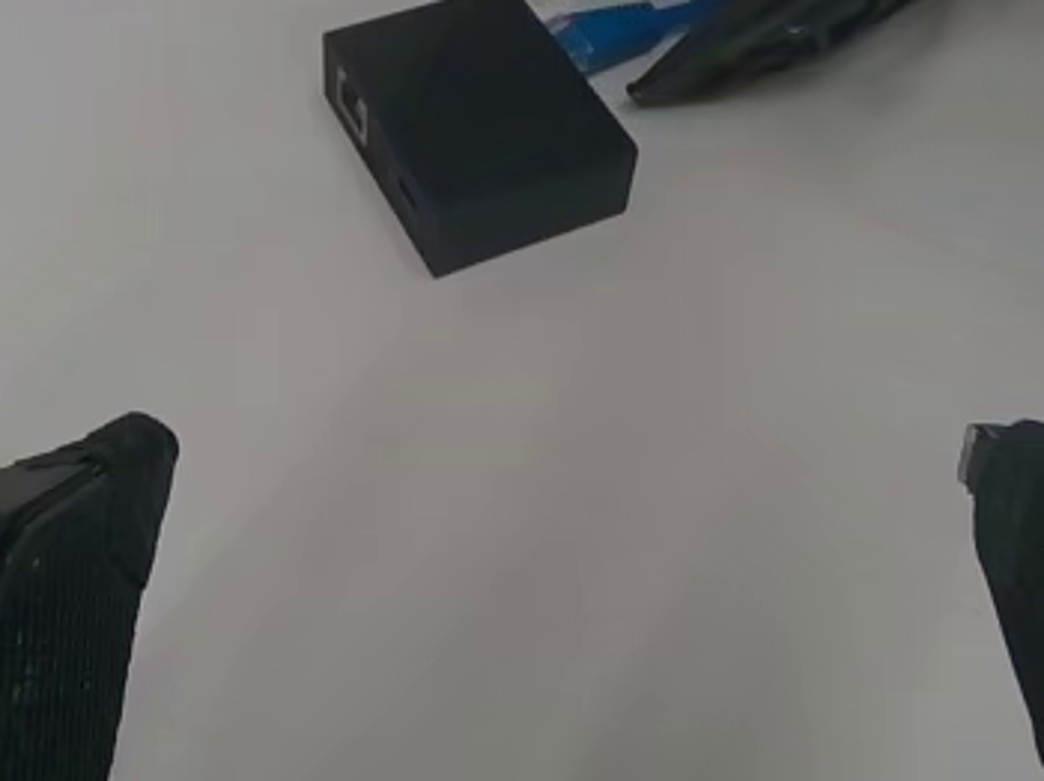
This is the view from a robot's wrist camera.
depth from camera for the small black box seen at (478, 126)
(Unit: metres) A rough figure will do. 0.23 m.
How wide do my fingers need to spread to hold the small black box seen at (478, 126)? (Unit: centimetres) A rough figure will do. 5 cm.
